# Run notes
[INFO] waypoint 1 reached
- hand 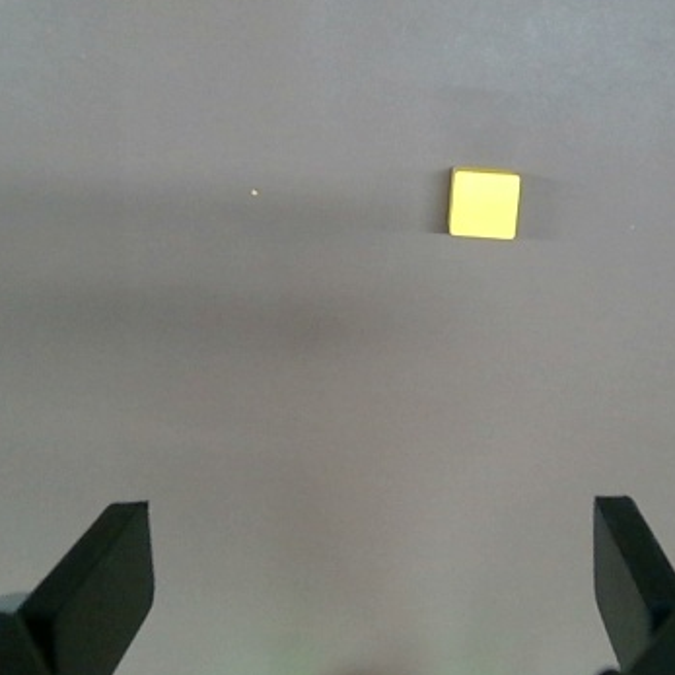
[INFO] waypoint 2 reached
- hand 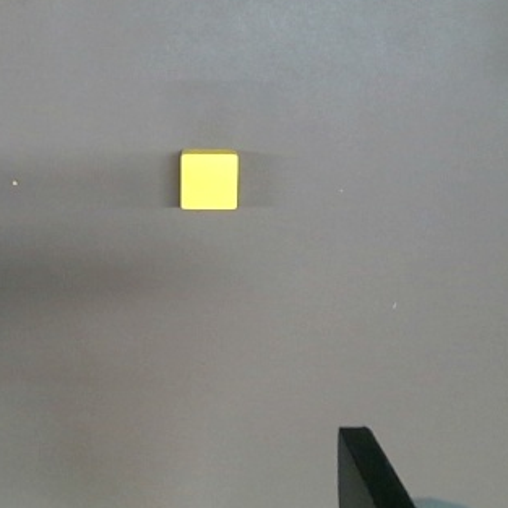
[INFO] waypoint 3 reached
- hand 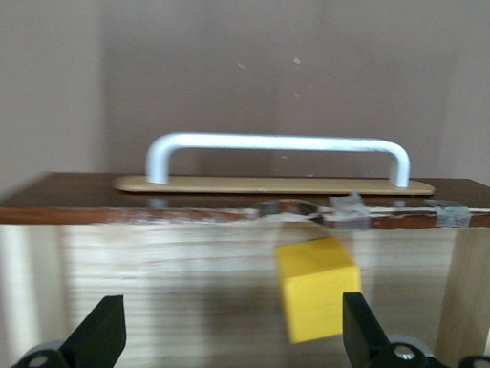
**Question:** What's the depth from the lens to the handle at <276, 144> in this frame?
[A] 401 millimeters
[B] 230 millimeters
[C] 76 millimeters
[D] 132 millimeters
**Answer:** [B] 230 millimeters

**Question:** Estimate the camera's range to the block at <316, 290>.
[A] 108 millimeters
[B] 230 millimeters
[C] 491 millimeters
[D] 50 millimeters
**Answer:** [B] 230 millimeters

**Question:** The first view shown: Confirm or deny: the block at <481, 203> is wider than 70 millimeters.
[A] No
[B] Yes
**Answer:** [A] No

